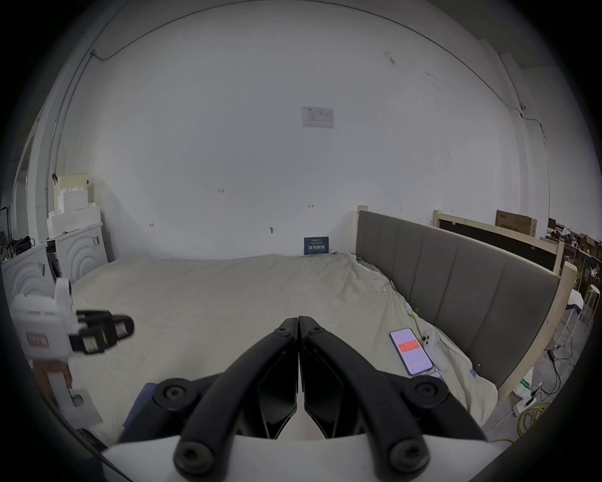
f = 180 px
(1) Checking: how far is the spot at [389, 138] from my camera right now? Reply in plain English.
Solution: Somewhere near 1.125 m.
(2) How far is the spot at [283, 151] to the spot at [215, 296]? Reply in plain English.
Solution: Just about 0.956 m.
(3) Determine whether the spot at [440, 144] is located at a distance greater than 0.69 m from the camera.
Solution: yep
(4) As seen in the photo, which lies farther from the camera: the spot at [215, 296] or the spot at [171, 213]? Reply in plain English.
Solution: Probably the spot at [171, 213].
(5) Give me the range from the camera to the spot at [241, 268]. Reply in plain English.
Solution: Depth: 0.983 m.
